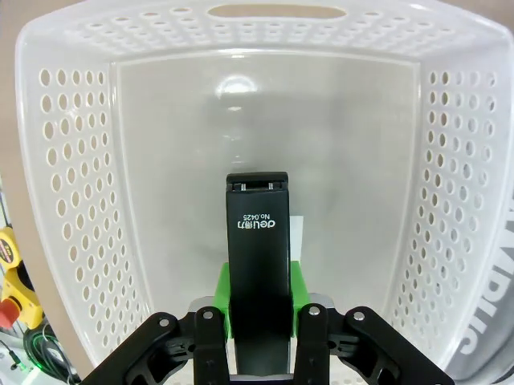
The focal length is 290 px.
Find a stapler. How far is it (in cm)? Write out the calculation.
Position in the image: (257, 273)
Opposite edges: (228, 275), (290, 273)
Size in the image = sqrt((290 - 228)^2 + (275 - 273)^2) = 62 px
Real size ≈ 2.6 cm
Distance from the camera = focal length * real size / size in the image = 290 * 2.6 / 62 = 12.2 cm
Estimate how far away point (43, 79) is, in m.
0.094
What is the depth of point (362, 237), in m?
0.186
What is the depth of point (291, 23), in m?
0.112
